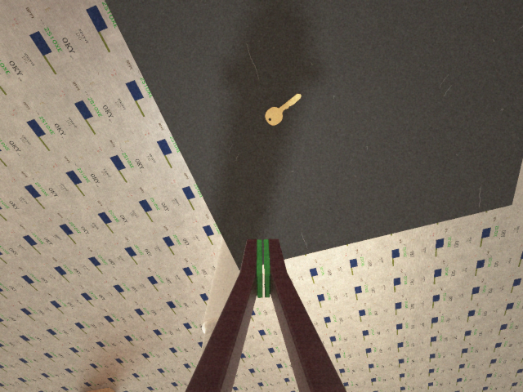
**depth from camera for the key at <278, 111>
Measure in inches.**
Maybe 12.5 in.

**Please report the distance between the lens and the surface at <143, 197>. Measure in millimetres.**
Around 1116 mm.

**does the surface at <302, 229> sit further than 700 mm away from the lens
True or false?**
false

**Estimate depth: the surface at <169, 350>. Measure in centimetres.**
It's 173.8 cm away.

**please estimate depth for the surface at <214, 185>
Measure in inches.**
Somewhere near 14.7 in.

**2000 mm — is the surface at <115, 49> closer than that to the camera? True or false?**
true

